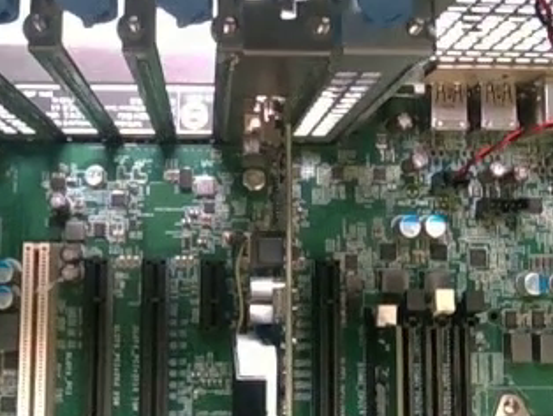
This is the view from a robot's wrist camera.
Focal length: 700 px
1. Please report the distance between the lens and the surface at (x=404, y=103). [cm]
25.5 cm
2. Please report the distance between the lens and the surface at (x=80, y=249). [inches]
9.8 in
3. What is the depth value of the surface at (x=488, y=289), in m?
0.263 m
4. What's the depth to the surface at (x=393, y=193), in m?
0.263 m
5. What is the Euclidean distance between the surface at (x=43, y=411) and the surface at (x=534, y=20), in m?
0.196 m
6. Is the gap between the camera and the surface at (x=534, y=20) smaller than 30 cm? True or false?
true
